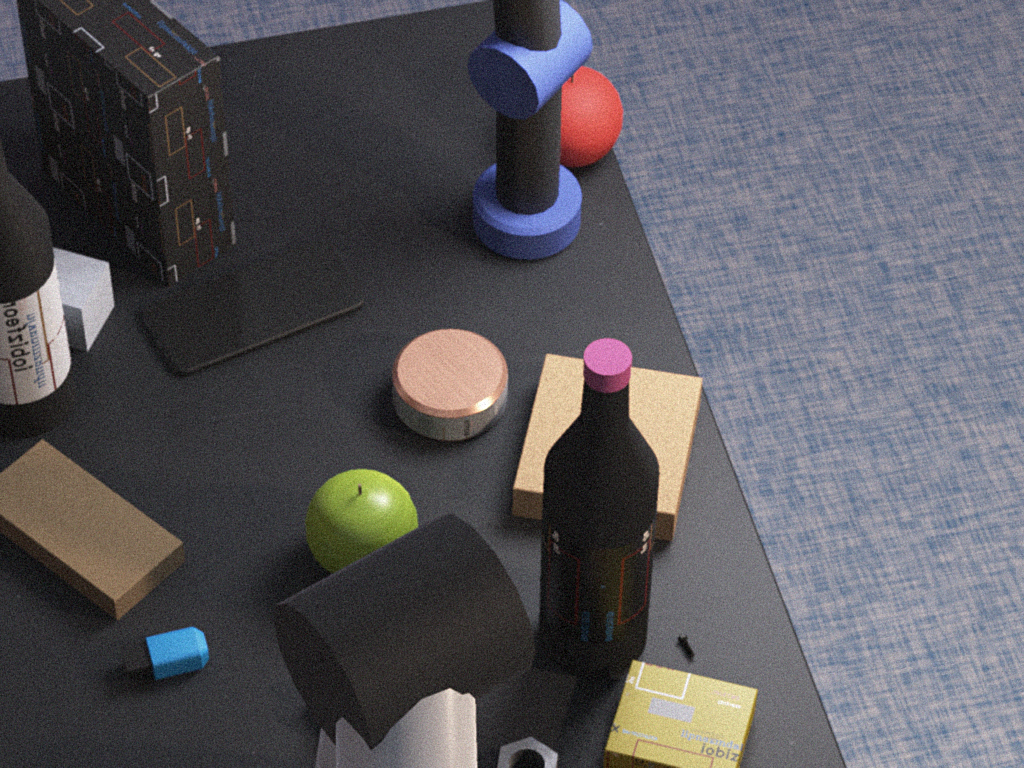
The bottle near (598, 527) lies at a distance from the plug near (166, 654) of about 0.33 meters.
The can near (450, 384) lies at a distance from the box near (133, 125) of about 0.30 meters.
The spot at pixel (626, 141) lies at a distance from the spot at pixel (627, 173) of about 0.05 meters.
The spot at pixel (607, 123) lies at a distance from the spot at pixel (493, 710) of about 0.52 meters.
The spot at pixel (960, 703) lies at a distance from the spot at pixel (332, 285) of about 1.02 meters.
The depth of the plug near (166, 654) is 2.10 meters.
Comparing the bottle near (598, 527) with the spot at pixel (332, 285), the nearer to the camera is the bottle near (598, 527).
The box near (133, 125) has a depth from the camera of 2.23 meters.
